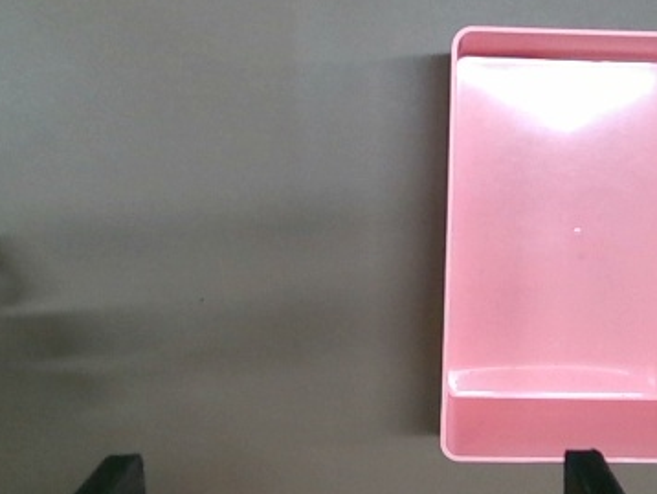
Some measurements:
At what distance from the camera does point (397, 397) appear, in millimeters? around 644 millimeters
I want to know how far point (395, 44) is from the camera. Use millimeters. around 588 millimeters
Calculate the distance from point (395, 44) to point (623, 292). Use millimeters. around 293 millimeters
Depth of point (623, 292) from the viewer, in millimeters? around 605 millimeters
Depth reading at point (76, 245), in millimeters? around 648 millimeters
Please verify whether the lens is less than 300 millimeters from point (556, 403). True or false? false
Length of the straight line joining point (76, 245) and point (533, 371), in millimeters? around 419 millimeters
